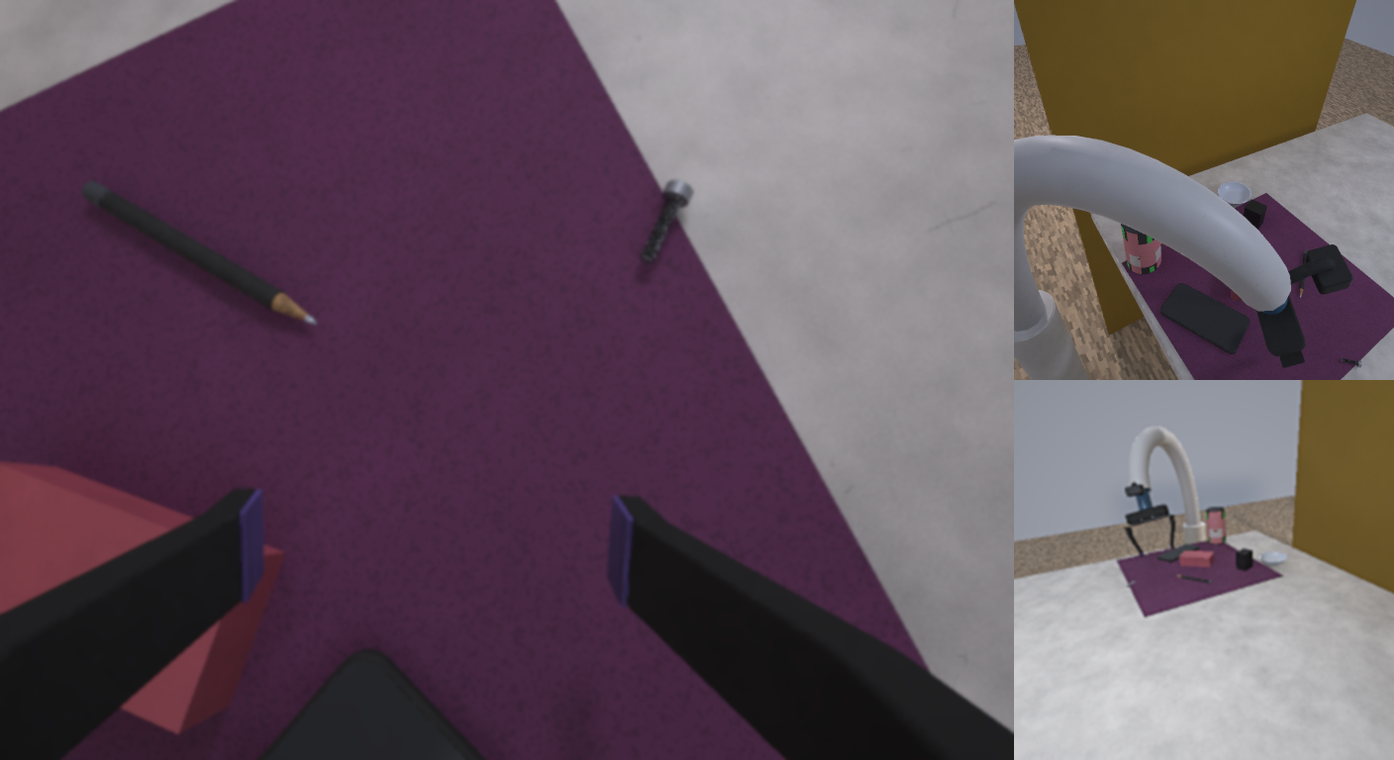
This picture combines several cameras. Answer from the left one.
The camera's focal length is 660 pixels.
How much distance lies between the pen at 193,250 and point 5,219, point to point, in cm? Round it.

Just about 9 centimeters.

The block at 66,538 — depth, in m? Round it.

0.20 meters from the camera.

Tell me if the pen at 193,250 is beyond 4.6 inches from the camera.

yes

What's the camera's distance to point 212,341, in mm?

Roughly 235 millimeters.

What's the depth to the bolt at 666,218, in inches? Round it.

Looks like 9 inches.

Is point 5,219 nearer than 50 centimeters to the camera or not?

yes

